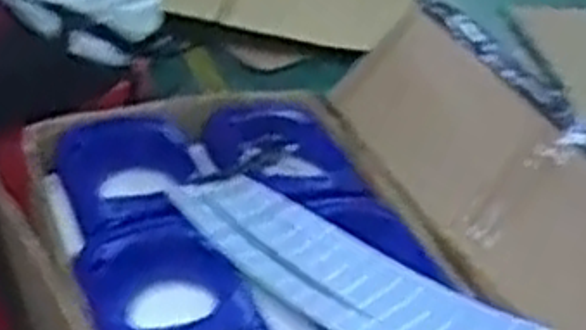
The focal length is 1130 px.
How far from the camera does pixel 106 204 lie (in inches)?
50.73

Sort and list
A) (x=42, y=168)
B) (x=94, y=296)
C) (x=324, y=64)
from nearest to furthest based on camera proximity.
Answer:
(x=94, y=296)
(x=42, y=168)
(x=324, y=64)

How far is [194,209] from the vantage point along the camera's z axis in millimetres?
1223

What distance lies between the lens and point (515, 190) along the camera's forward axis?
1.262 meters

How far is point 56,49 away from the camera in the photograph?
1.343 m

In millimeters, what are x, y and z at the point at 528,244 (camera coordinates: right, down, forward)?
(277, 93, 1335)

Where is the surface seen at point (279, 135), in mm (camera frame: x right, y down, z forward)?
(-17, -36, 1384)

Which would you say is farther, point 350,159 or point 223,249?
point 350,159

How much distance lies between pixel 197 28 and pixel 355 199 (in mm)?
877

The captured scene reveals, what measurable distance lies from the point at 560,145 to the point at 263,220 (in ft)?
1.101

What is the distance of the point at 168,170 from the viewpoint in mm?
1324

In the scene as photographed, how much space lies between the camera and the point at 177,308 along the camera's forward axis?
1.119m

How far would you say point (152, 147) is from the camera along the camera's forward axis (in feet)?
4.346

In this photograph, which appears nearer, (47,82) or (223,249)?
(223,249)

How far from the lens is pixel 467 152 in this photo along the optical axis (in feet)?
4.521

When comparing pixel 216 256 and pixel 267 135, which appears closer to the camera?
pixel 216 256

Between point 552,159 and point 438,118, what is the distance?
0.204 metres

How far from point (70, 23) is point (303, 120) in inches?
12.25

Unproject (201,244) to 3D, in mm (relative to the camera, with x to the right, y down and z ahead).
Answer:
(-96, 84, 1187)

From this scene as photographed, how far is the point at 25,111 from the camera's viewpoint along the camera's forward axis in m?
1.402

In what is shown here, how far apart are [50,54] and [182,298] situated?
0.395 meters

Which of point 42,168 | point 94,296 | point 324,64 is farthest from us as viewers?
point 324,64

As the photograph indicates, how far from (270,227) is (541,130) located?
1.094 feet
